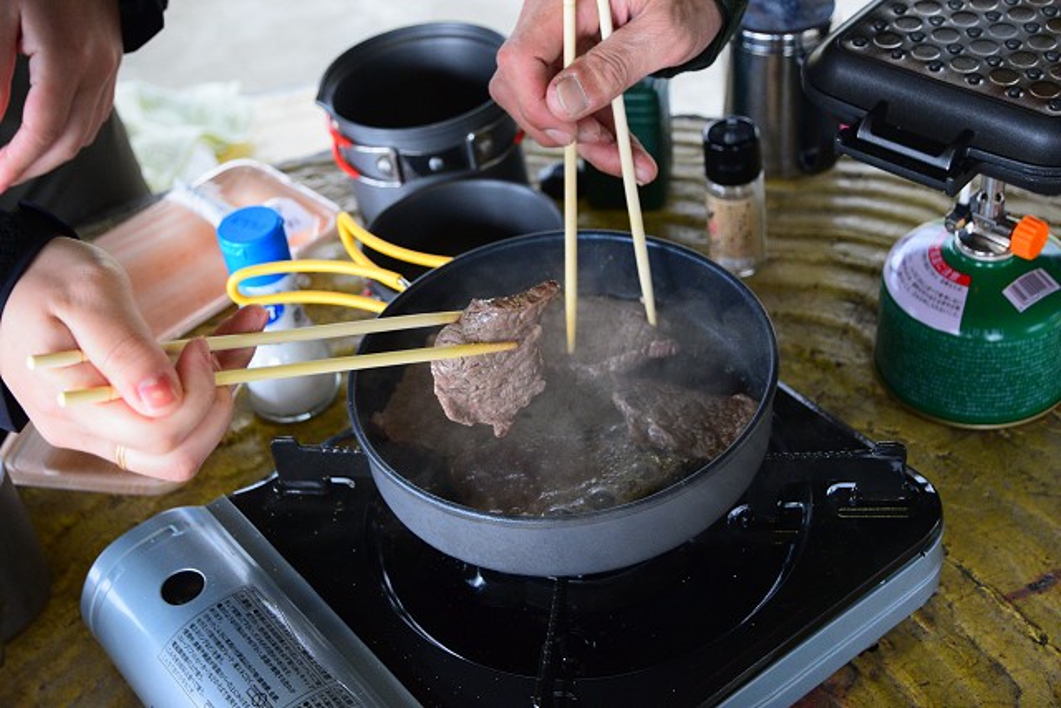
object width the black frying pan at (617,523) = 7 inches
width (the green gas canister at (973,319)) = 5 inches
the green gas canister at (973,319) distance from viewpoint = 33 inches
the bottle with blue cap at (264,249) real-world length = 5 inches
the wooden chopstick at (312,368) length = 8 inches
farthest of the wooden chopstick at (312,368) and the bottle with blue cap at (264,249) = the bottle with blue cap
